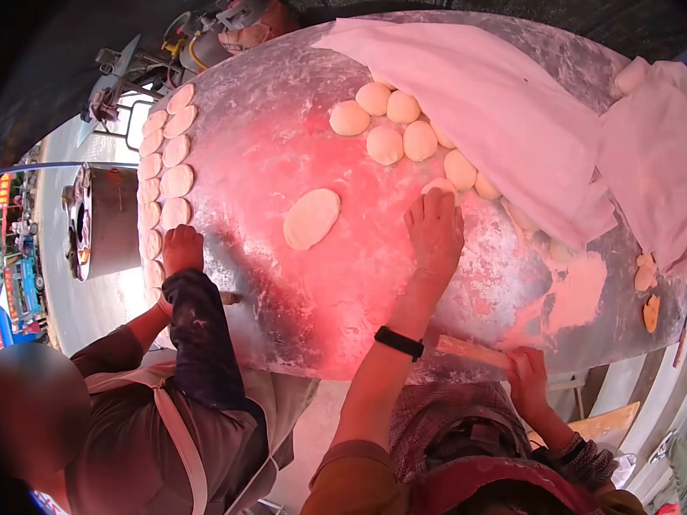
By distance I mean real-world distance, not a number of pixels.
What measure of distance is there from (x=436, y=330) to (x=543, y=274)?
0.748 feet

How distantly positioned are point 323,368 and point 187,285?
0.31 meters

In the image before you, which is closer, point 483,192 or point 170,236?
point 483,192

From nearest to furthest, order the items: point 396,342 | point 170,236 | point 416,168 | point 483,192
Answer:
point 396,342
point 483,192
point 416,168
point 170,236

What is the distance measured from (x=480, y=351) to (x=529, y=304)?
14.0 centimetres

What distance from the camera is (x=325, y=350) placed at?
499 mm

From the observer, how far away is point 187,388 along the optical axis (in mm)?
293

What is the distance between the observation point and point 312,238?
19.04 inches

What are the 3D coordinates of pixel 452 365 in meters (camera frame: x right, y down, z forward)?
(0.199, 0.200, 0.427)

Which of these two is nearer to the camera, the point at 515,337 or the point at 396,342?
the point at 396,342

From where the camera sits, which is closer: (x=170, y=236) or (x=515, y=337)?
(x=515, y=337)

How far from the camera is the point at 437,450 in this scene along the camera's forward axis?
35.3 cm

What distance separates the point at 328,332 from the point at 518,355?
1.141 ft

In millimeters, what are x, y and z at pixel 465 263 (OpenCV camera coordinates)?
(209, 8, 419)

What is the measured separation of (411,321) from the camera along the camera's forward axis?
34.5 centimetres

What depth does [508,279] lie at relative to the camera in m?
0.39

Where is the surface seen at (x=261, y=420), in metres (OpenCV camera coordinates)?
(-0.199, 0.364, 0.497)

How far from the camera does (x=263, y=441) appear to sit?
18.74 inches

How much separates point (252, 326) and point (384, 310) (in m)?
0.30

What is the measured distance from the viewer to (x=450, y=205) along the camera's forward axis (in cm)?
34.8

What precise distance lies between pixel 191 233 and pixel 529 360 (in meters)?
0.69

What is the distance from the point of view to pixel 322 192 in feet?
1.52

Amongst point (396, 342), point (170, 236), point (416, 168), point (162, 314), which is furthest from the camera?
point (162, 314)
